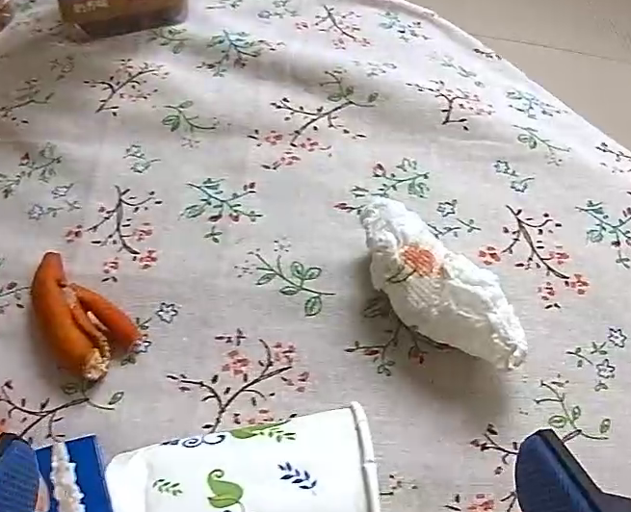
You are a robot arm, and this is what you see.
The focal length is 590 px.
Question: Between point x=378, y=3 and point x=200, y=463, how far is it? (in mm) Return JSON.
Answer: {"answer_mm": 362}

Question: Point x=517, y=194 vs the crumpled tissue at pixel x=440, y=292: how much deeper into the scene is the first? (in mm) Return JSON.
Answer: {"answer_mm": 67}

